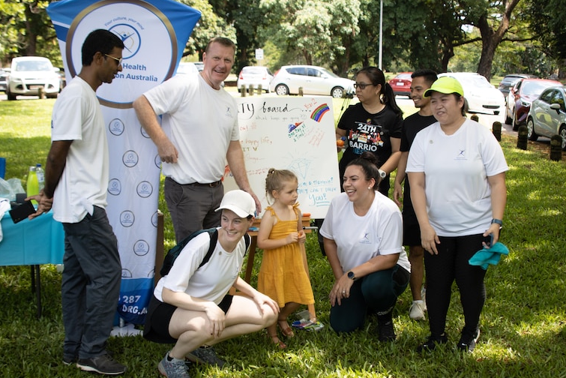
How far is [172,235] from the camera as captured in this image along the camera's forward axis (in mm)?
6825

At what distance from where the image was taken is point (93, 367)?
3.67 m

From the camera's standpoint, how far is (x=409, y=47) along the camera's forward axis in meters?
38.2

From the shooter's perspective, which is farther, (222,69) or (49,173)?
(222,69)

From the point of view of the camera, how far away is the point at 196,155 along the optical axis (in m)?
4.15

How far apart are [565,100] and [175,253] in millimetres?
12753

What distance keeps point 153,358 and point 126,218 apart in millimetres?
1073

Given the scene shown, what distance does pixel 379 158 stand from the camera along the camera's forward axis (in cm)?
495

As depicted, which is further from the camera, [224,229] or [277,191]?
[277,191]

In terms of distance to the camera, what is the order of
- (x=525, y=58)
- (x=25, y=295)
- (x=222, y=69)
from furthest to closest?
(x=525, y=58) → (x=25, y=295) → (x=222, y=69)

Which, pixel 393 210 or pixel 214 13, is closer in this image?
pixel 393 210

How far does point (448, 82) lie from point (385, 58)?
36.0m

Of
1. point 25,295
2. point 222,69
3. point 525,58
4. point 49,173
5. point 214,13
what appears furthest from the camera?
point 525,58

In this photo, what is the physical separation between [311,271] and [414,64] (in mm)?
35248

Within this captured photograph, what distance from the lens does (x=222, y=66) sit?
13.6ft

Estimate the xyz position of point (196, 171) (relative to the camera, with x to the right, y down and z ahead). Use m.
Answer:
(-0.61, -0.12, 4.15)

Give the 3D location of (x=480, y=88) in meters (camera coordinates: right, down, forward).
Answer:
(7.26, -3.71, 21.42)

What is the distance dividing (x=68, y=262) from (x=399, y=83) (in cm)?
2510

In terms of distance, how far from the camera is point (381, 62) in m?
36.6

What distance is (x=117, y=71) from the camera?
367 cm

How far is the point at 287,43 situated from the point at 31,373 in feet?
113

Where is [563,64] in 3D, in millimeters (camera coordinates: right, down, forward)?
(18264, -8131, 37761)

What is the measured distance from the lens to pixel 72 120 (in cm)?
332
